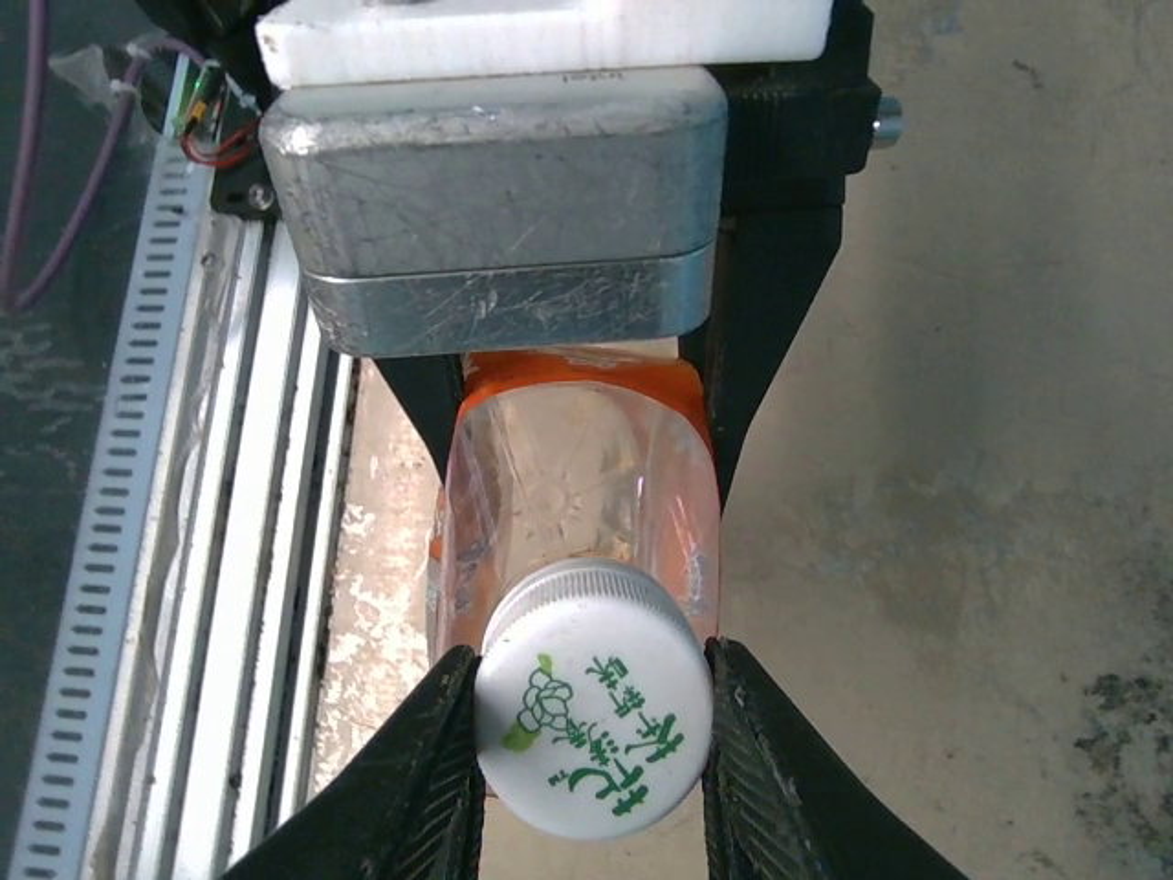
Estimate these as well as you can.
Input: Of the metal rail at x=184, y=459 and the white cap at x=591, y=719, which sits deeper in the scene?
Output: The metal rail is deeper.
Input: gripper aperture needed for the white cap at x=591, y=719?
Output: Looks like 2.8 cm.
